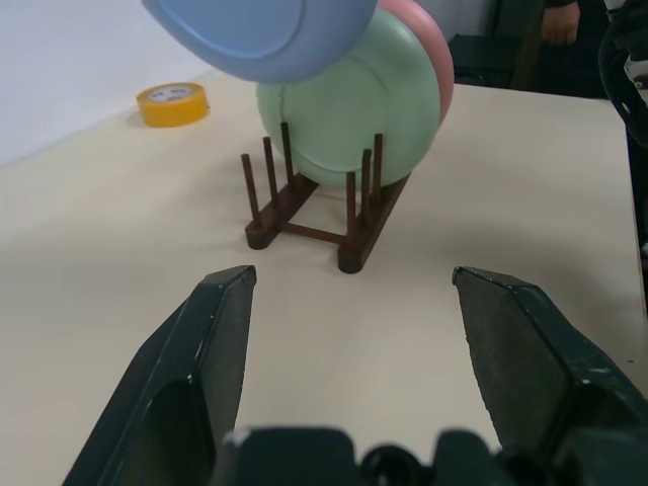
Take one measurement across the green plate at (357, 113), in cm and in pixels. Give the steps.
True size ~ 14.3 cm
Edge pixels: (292, 155), (432, 67)
Size in pixels = sqrt((432 - 292)**2 + (155 - 67)**2) = 165 px
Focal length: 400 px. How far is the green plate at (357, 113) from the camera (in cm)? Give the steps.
Depth = focal length * true size / size in pixels = 400 * 14.3 / 165 = 34.7 cm
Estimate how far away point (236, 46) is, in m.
0.242
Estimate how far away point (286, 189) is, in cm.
40.5
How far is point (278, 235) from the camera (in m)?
0.369
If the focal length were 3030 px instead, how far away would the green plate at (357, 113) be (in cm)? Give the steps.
Depth = focal length * true size / size in pixels = 3030 * 14.3 / 165 = 262.6 cm
